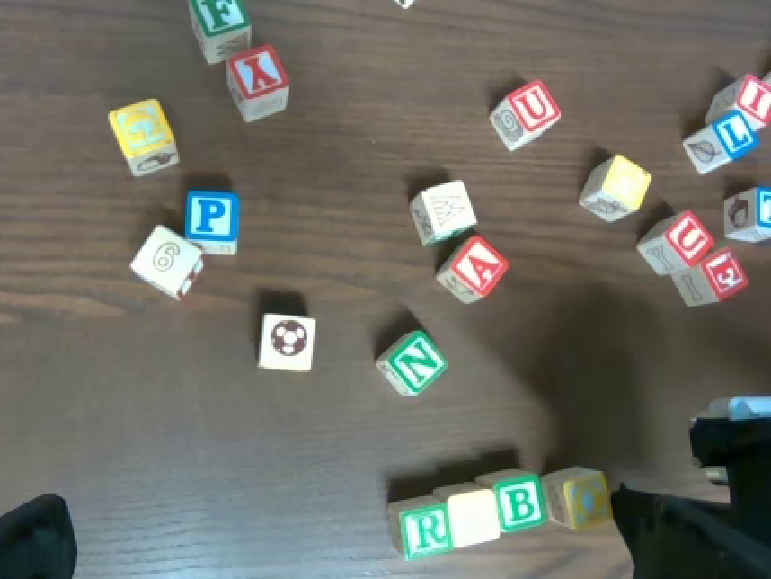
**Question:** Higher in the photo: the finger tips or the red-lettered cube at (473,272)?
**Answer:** The red-lettered cube at (473,272)

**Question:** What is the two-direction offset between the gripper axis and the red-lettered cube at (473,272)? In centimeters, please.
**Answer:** Right by 7.7 cm and down by 6.0 cm

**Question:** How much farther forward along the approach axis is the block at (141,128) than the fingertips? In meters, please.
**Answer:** Roughly 0.284 m

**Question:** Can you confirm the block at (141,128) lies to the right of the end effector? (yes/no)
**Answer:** No

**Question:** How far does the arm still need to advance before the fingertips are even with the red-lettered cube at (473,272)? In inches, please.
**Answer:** Roughly 10.8 in

